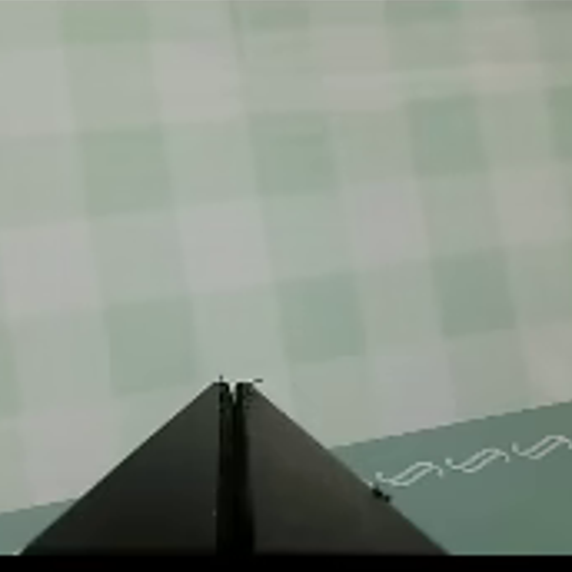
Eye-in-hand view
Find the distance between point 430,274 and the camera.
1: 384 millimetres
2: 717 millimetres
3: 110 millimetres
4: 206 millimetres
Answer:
1
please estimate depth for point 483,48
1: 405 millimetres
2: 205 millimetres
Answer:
1
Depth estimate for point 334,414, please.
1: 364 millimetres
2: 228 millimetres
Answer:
1
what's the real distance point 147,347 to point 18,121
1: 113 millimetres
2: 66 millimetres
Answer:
1
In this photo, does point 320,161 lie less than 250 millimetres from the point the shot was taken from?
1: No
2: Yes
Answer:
1
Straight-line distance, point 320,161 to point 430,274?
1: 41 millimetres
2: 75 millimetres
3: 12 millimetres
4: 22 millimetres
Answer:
2
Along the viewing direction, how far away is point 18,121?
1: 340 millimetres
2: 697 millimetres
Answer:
1
